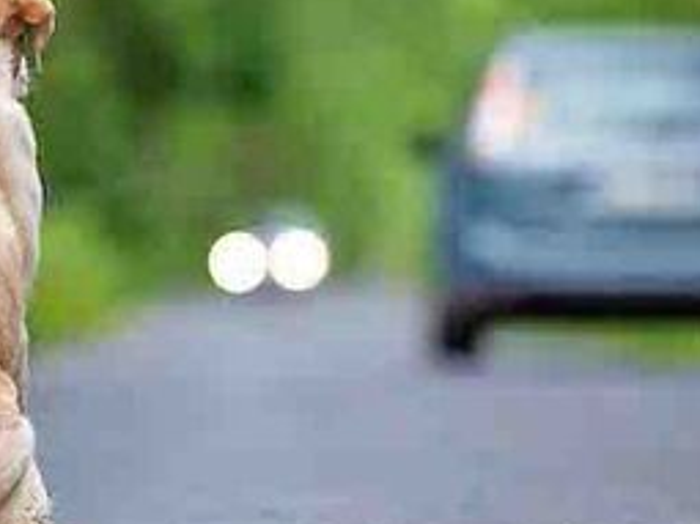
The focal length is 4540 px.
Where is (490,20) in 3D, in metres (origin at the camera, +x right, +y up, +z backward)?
(2.12, 3.66, -68.72)

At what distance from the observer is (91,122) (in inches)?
2334

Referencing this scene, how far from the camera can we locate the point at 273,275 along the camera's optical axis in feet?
242

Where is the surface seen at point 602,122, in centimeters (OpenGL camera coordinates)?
(139, 77, -2502)

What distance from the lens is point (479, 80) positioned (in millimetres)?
25855

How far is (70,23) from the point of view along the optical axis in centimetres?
5698

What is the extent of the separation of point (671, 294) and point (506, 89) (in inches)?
67.0

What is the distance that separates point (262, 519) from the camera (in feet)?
42.8

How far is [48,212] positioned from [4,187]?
4211 cm

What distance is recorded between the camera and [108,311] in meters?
50.4

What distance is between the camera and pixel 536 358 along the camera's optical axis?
30.9 meters

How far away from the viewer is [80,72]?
5539cm

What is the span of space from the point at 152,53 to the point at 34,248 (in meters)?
52.9

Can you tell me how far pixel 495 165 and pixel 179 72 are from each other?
39325 millimetres

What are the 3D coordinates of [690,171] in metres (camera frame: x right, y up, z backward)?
(1.85, 0.49, -24.69)

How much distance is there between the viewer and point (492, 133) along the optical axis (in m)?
25.2
